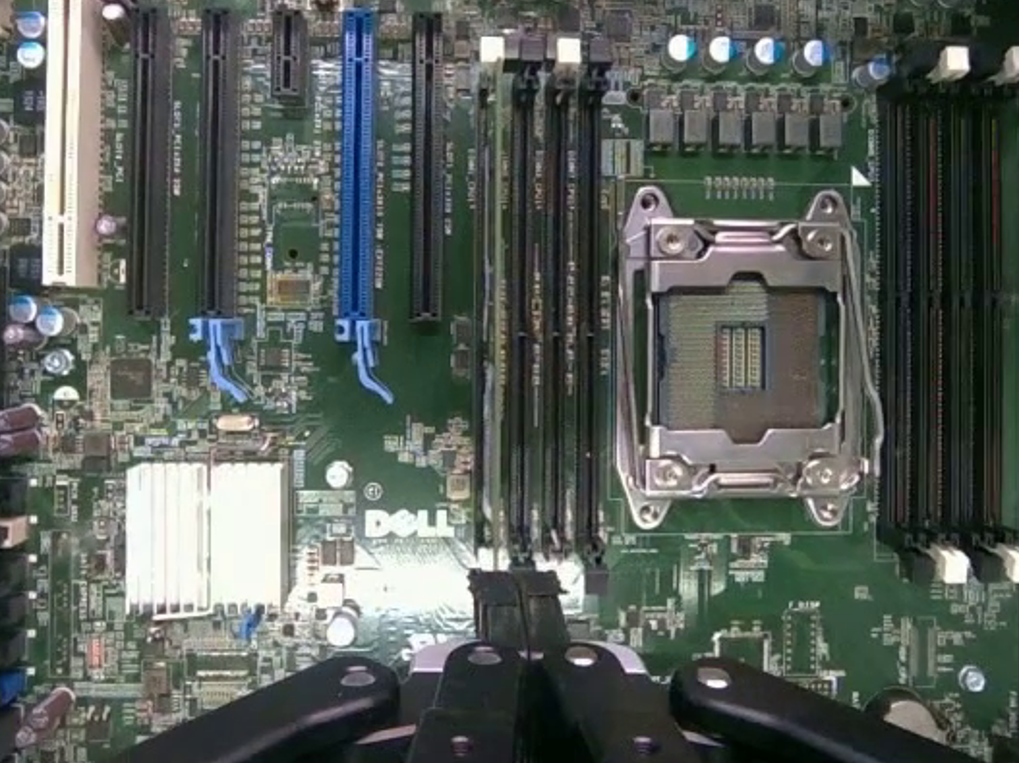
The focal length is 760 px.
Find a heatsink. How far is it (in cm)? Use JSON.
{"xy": [203, 526], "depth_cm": 21.6}
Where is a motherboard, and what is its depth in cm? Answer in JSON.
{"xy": [548, 217], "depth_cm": 22.9}
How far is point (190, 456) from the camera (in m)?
0.225
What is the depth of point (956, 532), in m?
0.227
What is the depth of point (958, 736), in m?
0.234
